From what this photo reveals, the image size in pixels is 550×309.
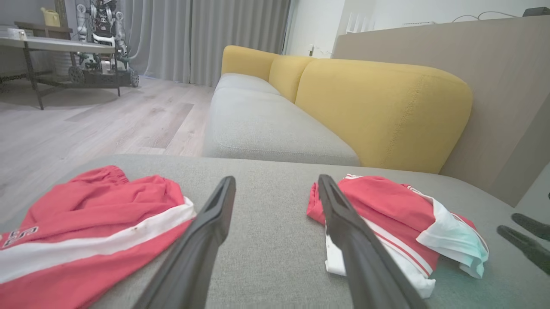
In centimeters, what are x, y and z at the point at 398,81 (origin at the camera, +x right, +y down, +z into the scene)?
(42.9, -28.7, 71.7)

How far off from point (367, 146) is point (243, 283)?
0.74 metres

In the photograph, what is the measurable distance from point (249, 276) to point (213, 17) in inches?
152.38

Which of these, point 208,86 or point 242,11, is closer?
point 242,11

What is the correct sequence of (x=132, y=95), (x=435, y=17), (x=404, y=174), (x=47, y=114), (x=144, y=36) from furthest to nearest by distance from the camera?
(x=144, y=36) > (x=132, y=95) > (x=47, y=114) > (x=435, y=17) > (x=404, y=174)

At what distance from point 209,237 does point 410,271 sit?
11.10 inches

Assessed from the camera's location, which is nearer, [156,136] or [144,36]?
[156,136]

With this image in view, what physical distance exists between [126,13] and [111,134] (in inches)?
111.26

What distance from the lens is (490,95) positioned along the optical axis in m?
0.69

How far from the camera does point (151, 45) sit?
3.17 m

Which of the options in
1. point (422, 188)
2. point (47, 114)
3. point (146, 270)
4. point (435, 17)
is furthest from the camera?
point (47, 114)

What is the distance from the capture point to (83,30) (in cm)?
202.2

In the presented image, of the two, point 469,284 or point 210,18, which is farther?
point 210,18

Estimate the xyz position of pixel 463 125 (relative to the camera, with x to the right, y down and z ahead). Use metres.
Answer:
(0.680, -0.138, 0.732)

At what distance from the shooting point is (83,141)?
1165mm

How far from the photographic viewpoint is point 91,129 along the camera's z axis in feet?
4.30

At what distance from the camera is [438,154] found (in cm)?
76.7

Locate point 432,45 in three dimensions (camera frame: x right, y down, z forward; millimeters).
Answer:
(714, -538, 918)

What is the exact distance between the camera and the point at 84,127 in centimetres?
132.0

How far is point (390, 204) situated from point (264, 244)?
18.4 cm

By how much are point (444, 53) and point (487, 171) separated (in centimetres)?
52.7

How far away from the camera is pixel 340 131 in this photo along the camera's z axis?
39.60 inches

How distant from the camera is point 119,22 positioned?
7.277 ft
